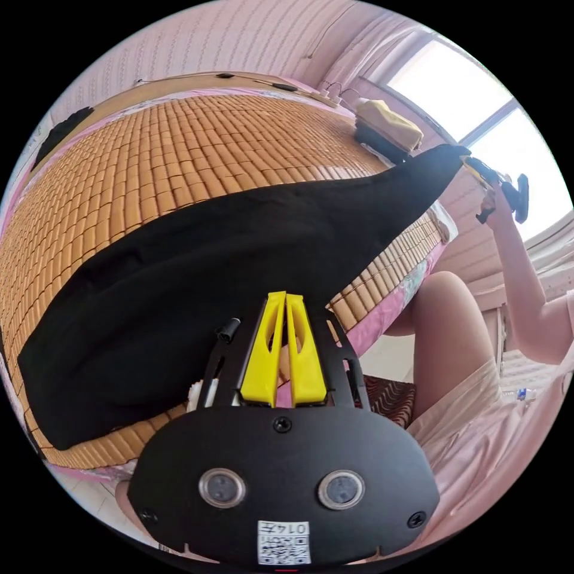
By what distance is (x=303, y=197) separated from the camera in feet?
0.85

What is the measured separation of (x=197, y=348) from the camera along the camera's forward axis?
0.15m

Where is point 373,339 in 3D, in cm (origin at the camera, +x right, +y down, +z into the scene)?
(15.0, 8.2, 26.7)

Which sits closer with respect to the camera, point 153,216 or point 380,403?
point 153,216

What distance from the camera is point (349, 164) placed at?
37.1cm

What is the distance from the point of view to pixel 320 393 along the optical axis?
0.06 m

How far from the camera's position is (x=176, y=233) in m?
0.17

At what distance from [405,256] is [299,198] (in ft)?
0.89

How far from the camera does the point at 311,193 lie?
26.6 centimetres

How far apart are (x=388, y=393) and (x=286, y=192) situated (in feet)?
1.53

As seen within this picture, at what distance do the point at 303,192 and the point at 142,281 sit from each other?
0.889 ft

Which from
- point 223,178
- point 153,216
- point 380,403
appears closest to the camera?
point 153,216

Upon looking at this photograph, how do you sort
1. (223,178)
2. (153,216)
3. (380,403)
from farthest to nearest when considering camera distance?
(380,403)
(223,178)
(153,216)

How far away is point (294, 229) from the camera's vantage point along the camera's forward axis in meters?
0.23

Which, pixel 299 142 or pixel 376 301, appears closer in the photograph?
pixel 376 301

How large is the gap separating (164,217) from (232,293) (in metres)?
0.13

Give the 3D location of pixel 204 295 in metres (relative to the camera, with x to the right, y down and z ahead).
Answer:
(-0.091, 0.003, 0.169)

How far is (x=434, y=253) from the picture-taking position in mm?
432

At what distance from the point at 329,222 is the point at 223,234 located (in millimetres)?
169

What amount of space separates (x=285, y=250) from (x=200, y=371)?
0.17 meters

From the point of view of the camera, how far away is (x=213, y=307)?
0.17 metres

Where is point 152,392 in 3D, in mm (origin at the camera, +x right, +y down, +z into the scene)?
(-137, 101, 117)

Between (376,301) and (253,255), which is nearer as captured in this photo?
(253,255)
